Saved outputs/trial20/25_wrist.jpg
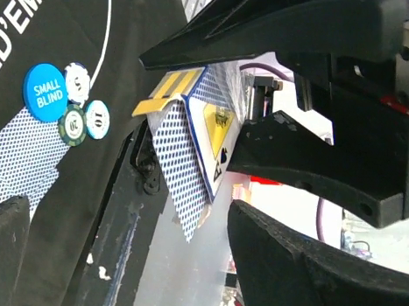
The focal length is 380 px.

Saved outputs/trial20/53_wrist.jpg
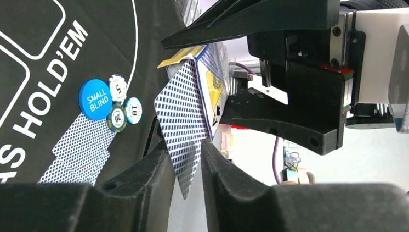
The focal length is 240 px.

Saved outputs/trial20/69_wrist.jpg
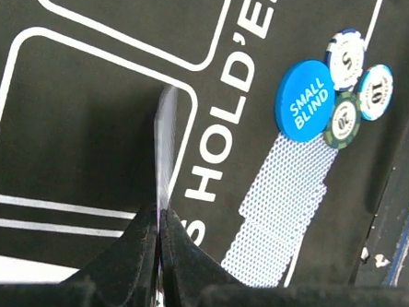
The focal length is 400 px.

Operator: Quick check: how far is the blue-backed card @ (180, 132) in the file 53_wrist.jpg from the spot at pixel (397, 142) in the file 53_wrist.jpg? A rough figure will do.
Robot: Around 292 centimetres.
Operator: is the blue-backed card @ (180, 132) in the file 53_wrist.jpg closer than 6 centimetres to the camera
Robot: No.
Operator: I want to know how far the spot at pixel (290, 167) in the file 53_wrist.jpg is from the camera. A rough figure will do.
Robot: The camera is 242 centimetres from the spot at pixel (290, 167) in the file 53_wrist.jpg.
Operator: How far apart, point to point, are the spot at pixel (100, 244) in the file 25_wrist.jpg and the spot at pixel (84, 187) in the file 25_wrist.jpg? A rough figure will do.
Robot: About 8 centimetres, straight-line.
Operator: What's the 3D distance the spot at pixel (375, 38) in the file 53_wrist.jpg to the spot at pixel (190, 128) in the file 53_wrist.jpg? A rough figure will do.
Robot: ~12 centimetres
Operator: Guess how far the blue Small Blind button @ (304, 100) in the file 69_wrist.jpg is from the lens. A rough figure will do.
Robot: Maybe 25 centimetres.
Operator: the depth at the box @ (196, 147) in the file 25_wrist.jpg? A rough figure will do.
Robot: That's 18 centimetres.
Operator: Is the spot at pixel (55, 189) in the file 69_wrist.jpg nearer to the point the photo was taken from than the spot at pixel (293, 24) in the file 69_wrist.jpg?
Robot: Yes.
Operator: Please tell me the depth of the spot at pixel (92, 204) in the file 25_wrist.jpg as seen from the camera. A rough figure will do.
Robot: Close to 38 centimetres.
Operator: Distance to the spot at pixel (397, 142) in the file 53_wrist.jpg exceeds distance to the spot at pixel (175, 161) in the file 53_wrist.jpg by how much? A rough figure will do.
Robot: Close to 224 centimetres.
